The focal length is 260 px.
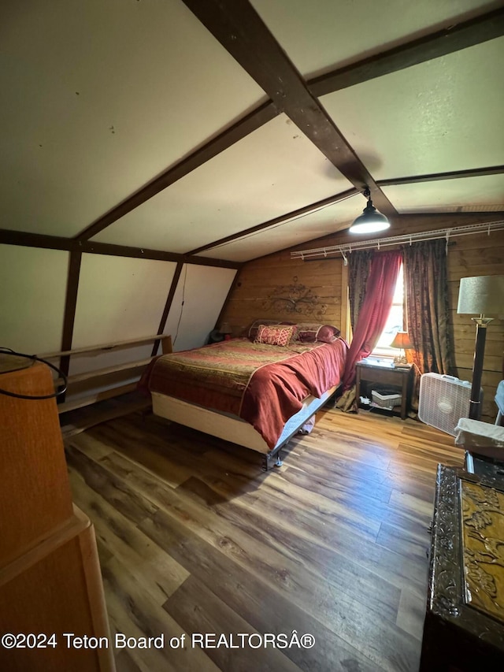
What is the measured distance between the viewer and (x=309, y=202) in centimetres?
238

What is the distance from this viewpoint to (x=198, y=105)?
1142 millimetres

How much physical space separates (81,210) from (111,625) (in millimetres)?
2337

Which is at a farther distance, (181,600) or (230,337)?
(230,337)

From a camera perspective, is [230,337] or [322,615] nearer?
[322,615]

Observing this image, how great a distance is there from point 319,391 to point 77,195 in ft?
8.03

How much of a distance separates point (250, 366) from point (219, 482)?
923 mm

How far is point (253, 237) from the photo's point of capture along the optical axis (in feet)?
10.1

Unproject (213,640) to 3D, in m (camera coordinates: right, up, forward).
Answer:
(-0.16, -1.27, 1.08)

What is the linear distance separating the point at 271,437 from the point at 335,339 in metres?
1.83

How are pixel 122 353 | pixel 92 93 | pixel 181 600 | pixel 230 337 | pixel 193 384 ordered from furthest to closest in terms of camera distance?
pixel 230 337 > pixel 122 353 > pixel 193 384 > pixel 181 600 > pixel 92 93

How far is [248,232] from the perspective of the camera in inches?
113

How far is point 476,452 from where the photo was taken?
1.62 metres

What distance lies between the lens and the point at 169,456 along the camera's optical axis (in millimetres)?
2277

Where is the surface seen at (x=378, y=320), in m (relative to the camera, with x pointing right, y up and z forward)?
(1.54, 0.19, 3.14)

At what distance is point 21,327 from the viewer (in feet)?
7.67

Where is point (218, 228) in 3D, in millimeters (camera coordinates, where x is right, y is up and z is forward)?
(-347, 1112, 2680)

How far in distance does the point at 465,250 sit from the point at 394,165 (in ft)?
5.01

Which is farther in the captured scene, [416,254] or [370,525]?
[416,254]

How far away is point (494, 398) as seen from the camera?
92.0 inches

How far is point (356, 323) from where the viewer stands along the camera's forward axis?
10.7 ft

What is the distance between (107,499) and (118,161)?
7.07 feet

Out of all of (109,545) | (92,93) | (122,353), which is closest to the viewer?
(92,93)
